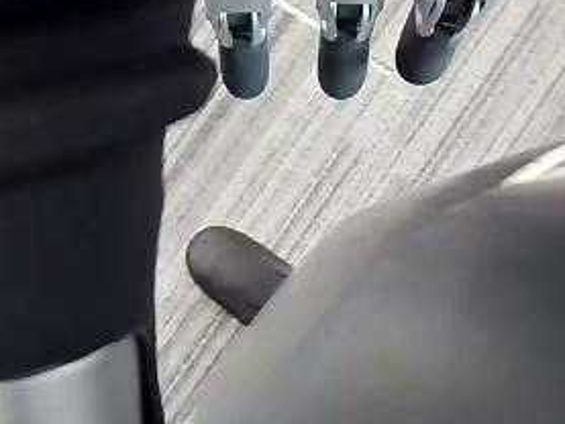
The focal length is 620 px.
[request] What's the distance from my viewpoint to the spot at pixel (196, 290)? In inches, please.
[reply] about 21.2 in
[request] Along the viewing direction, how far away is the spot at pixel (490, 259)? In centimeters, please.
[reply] about 7.3 cm
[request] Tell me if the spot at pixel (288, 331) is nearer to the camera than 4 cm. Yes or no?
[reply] no
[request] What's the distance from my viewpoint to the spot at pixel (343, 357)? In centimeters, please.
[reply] about 7.3 cm
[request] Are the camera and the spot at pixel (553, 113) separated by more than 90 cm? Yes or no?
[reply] no
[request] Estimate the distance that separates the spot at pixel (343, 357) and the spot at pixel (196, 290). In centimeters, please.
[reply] about 47.5 cm
